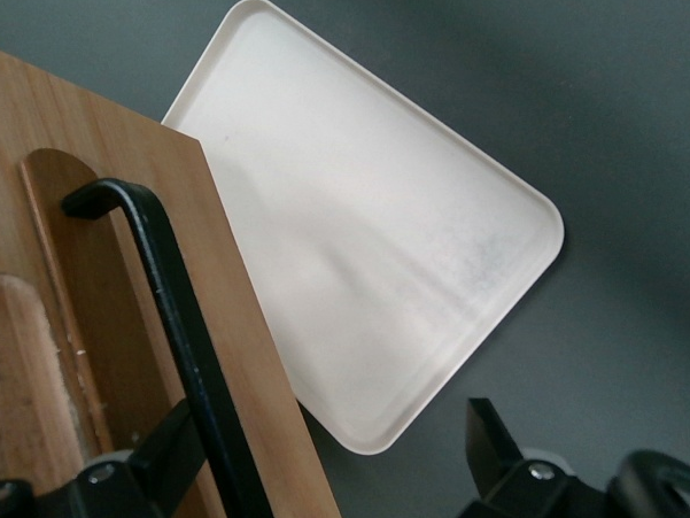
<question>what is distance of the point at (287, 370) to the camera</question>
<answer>Depth: 42.1 centimetres.</answer>
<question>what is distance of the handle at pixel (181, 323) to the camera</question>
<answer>Depth: 13.7 centimetres.</answer>
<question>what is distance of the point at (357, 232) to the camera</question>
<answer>Depth: 39.7 centimetres.</answer>
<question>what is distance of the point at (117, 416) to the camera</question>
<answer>Depth: 14.6 centimetres.</answer>
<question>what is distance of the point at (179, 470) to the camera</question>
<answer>Depth: 12.3 centimetres.</answer>
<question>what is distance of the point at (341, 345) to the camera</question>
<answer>Depth: 40.2 centimetres.</answer>
